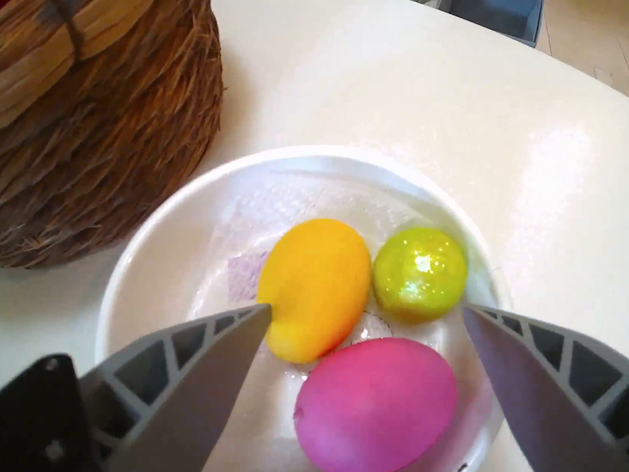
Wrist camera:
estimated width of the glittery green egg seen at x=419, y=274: 35 mm
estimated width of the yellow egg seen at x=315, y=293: 41 mm
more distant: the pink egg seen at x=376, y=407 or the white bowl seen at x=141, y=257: the white bowl
